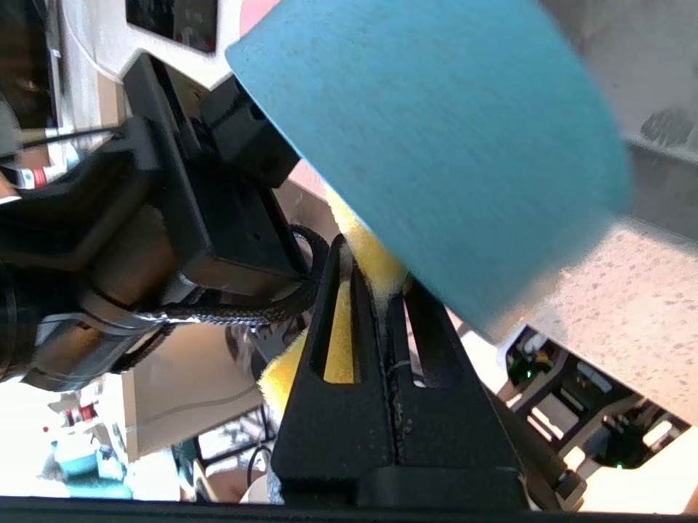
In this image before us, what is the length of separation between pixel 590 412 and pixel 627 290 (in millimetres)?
750

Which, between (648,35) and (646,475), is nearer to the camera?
(648,35)

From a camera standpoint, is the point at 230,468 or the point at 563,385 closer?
the point at 563,385

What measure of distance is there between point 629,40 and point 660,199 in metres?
0.17

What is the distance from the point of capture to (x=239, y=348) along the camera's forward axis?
2137mm

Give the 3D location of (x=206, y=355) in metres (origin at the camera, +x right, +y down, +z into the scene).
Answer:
(-0.667, 0.439, 2.152)

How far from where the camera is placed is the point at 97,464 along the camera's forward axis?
148.69 inches

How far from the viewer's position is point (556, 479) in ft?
1.65

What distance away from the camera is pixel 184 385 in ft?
6.13

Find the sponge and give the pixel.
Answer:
(370, 254)

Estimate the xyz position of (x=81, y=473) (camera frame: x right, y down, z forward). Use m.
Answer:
(-2.194, 1.739, 3.694)

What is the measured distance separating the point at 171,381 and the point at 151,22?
1473mm

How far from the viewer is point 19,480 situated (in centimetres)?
334.8

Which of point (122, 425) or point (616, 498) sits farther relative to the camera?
point (122, 425)

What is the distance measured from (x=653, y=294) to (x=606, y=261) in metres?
0.03

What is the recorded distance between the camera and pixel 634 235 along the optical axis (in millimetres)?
304

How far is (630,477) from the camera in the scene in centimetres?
100.6

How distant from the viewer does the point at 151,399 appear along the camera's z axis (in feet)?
5.63
